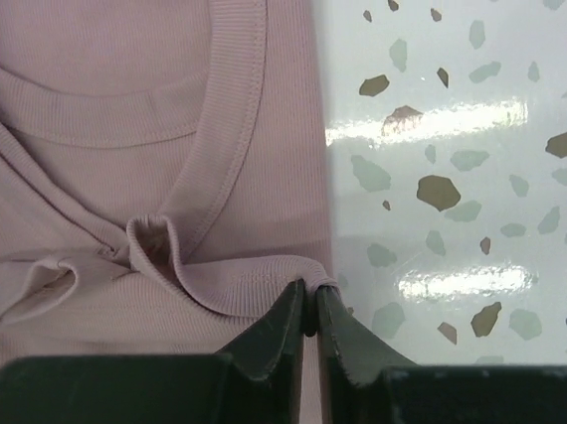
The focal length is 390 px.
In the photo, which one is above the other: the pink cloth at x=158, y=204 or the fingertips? the pink cloth at x=158, y=204
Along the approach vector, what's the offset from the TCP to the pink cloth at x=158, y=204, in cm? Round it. 6
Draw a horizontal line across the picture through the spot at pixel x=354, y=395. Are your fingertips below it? no
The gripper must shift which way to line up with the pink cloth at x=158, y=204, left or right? left
